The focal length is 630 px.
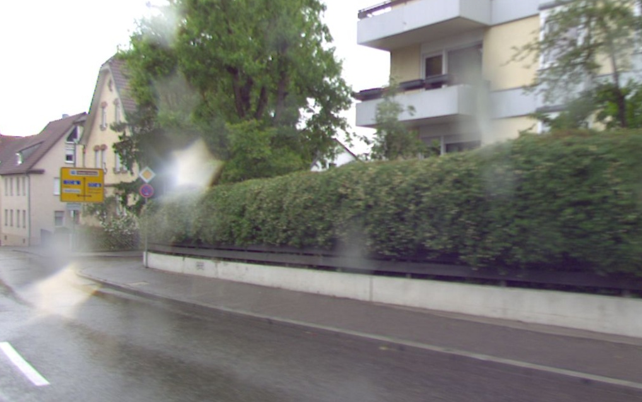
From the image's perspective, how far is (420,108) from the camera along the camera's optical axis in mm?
18993

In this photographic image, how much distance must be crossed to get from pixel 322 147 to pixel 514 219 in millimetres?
16026

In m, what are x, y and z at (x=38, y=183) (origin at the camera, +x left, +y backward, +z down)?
(25.56, -62.46, -1.42)

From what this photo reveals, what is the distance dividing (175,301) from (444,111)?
9.04 metres

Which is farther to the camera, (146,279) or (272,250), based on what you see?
(146,279)

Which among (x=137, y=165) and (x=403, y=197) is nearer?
(x=403, y=197)

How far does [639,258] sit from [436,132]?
14.0 m

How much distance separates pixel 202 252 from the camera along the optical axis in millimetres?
17718

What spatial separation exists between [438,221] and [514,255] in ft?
4.73

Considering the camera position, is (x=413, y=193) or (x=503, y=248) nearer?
(x=503, y=248)

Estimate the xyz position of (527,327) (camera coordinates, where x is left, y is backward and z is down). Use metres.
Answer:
(-2.87, -8.39, 1.71)

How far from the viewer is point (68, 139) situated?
6402 centimetres

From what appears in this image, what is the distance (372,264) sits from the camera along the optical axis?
1153 centimetres

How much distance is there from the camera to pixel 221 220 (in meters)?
16.1

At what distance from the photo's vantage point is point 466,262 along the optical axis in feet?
30.5

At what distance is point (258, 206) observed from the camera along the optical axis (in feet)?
48.1

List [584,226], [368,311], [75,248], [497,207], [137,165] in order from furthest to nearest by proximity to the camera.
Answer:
[75,248], [137,165], [368,311], [497,207], [584,226]

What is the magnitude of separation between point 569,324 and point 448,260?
2227 millimetres

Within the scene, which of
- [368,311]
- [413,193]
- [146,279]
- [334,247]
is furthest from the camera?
[146,279]

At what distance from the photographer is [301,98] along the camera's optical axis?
75.7 feet

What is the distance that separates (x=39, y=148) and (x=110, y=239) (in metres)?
24.6

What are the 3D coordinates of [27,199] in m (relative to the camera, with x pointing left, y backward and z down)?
(26.43, -62.34, -0.06)

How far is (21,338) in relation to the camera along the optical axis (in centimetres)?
1004
